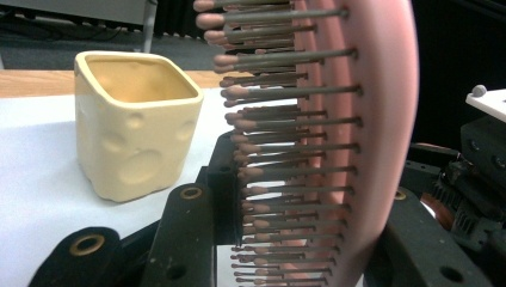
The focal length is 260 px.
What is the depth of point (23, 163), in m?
0.234
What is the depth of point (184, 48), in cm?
215.2
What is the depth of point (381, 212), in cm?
6.1
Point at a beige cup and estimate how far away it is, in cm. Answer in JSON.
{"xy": [136, 140], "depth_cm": 19.4}
